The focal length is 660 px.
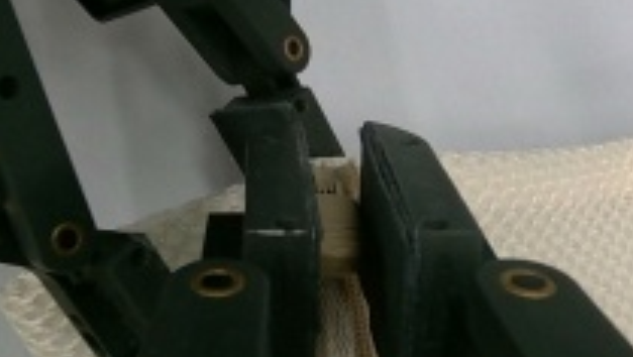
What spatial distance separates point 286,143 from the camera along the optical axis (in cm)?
9.3

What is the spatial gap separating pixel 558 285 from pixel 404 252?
0.052 feet

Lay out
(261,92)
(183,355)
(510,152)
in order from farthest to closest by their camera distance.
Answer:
1. (510,152)
2. (261,92)
3. (183,355)

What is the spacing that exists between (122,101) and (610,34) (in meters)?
0.136

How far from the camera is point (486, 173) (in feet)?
0.539

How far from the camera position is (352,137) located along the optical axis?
0.174 meters

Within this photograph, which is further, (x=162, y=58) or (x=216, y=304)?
(x=162, y=58)

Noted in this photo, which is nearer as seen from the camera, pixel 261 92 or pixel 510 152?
pixel 261 92

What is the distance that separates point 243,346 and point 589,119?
0.146 metres

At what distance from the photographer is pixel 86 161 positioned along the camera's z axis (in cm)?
16.9

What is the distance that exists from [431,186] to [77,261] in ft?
0.193

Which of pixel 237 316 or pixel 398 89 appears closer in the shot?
pixel 237 316

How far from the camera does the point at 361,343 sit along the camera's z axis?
99mm

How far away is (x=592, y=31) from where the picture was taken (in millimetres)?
186

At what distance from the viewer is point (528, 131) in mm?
177

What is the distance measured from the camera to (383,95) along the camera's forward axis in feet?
0.583

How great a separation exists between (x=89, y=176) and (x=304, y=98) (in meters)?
0.065

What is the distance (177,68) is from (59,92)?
33 mm

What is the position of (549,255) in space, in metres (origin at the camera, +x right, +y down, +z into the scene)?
(0.055, 0.018, 0.161)

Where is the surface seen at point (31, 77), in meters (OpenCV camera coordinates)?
(-0.044, -0.016, 0.097)

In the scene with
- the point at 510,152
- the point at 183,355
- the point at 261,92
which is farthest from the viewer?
the point at 510,152

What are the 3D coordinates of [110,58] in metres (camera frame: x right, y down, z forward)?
(-0.057, -0.033, 0.178)

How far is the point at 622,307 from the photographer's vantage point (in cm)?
15.6
